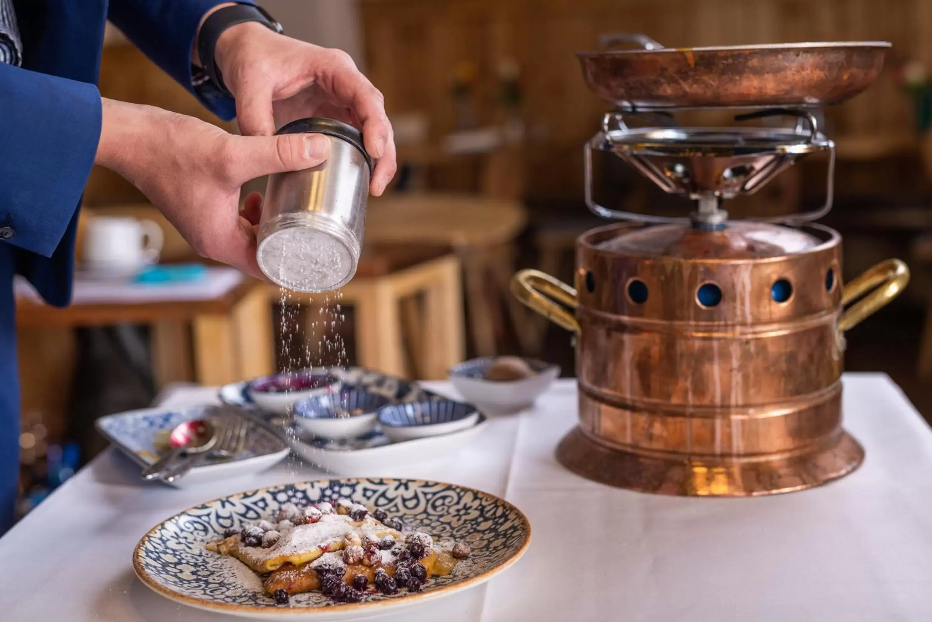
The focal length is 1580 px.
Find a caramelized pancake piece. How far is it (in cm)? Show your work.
Position in the image: (312, 580)
Edges: (264, 584), (456, 561)
Size in pixels = √((456 − 264)² + (584 − 561)²) = 193 px
True size ≈ 13.8 cm
Depth = focal length × true size ÷ size in pixels = 1580 × 13.8 ÷ 193 = 113.0 cm
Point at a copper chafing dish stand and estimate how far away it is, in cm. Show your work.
Position in the image: (713, 281)
Edges: (698, 494), (732, 50)
Size in pixels = √((732 − 698)² + (494 − 50)²) = 445 px
True size ≈ 37.8 cm
Depth = focal length × true size ÷ size in pixels = 1580 × 37.8 ÷ 445 = 134.2 cm
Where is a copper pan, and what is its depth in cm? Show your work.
Position in the image: (730, 74)
Edges: (584, 76), (878, 71)
Size in pixels = √((878 − 584)² + (76 − 71)²) = 294 px
True size ≈ 24.0 cm
Depth = focal length × true size ÷ size in pixels = 1580 × 24.0 ÷ 294 = 129.0 cm
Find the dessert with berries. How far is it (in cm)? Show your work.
Position in the image: (337, 553)
Edges: (207, 546), (468, 555)
Size in pixels = √((468 − 207)² + (555 − 546)²) = 261 px
True size ≈ 19.0 cm
Depth = focal length × true size ÷ size in pixels = 1580 × 19.0 ÷ 261 = 115.0 cm
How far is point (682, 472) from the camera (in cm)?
134.0
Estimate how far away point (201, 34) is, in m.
1.44
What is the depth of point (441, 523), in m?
1.25
